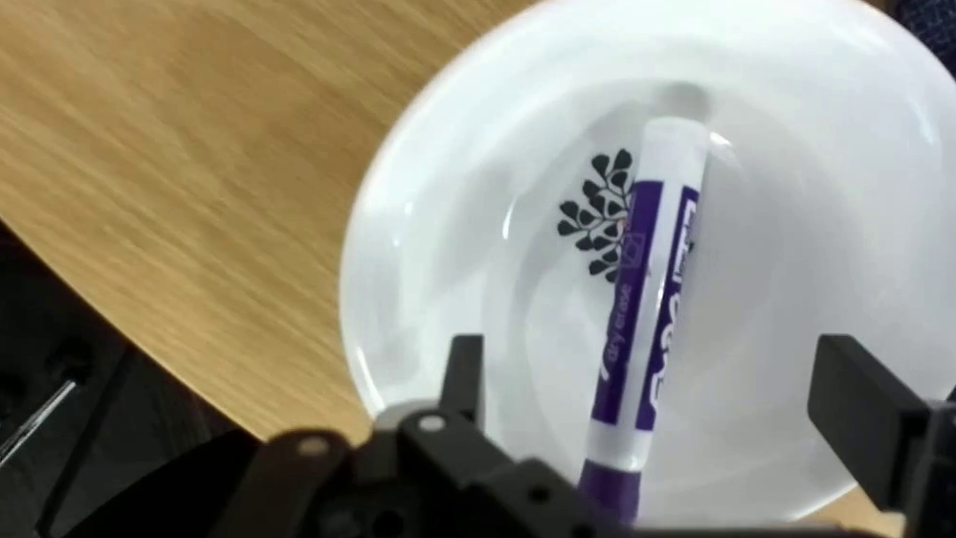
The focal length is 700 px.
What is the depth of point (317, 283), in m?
0.22
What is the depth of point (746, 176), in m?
0.19
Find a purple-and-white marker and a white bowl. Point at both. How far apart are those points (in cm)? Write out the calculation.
Purple-and-white marker: at (644, 318), depth ≈ 16.4 cm
White bowl: at (913, 190), depth ≈ 16.6 cm
Gap across the image ≈ 7.0 cm
Depth gap = 16.6 − 16.4 = 0.2 cm
Straight-line distance = √(gap across the image² + depth gap²) = √(7.0² + 0.2²) = 7.0 cm
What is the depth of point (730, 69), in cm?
16.0
